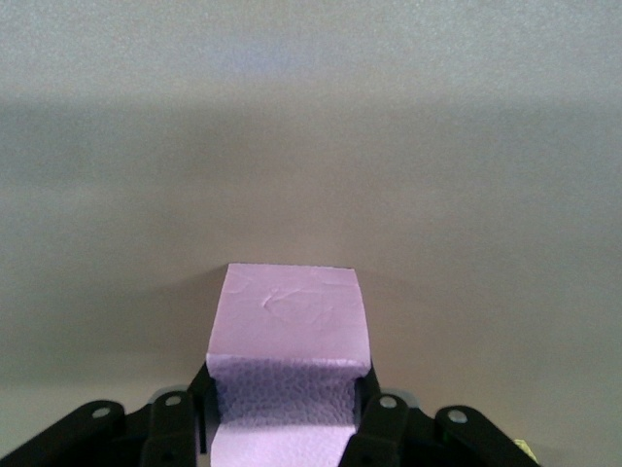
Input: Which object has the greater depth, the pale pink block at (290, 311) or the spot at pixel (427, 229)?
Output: the spot at pixel (427, 229)
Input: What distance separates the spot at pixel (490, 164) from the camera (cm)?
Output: around 16.3 centimeters
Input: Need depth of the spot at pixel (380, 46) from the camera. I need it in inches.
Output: around 5.6 inches
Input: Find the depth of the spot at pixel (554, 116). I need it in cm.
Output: around 15.5 centimeters
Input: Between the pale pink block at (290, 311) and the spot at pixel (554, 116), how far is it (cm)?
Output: around 13.6 centimeters
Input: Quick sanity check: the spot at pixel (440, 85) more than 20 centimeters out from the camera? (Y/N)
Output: N
